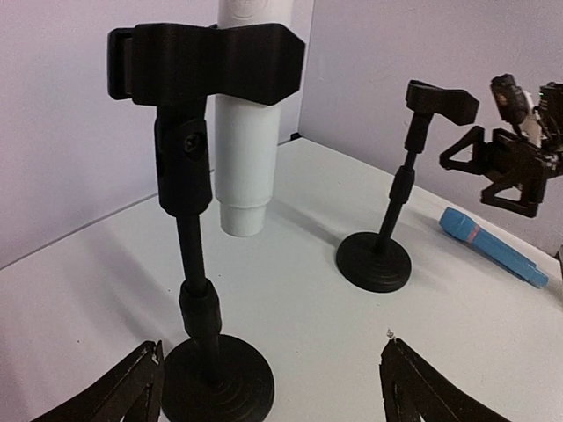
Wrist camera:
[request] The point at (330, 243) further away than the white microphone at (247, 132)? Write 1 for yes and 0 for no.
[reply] 1
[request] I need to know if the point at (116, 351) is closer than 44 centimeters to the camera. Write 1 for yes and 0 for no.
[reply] 1
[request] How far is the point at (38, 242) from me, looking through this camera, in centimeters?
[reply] Estimated at 37.6 centimeters.
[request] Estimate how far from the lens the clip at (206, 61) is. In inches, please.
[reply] 3.7 inches or so.
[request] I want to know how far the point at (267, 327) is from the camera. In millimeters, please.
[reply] 309 millimeters or so.
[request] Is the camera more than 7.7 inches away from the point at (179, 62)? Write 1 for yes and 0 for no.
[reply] 0
